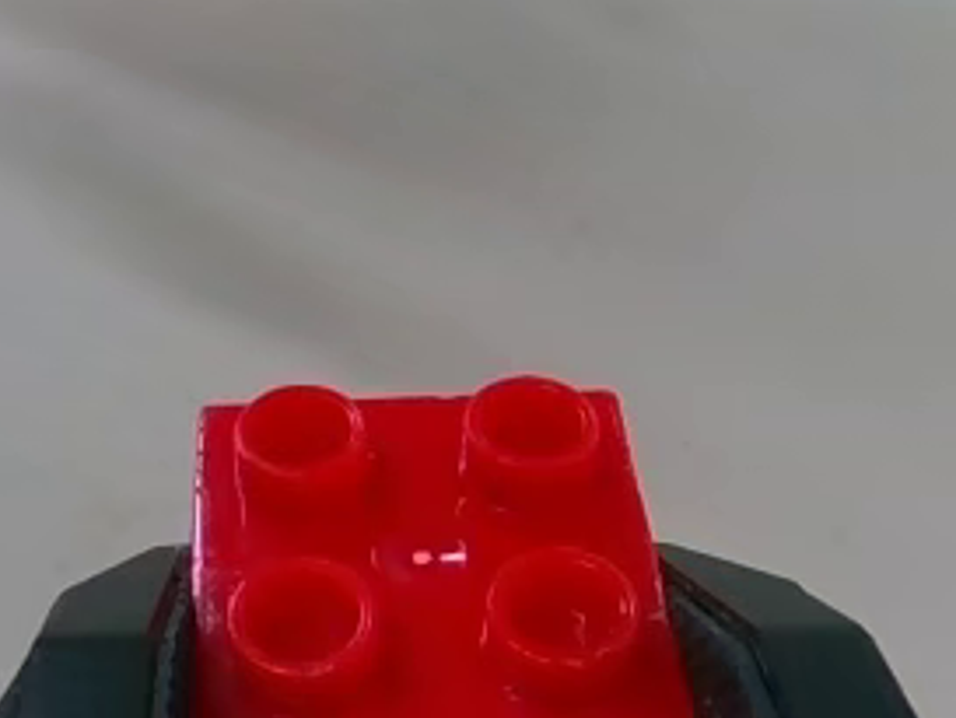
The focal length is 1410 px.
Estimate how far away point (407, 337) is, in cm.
15.2
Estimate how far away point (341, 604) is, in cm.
8.2
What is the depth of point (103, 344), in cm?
15.3
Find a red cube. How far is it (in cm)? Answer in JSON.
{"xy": [428, 691], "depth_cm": 8.0}
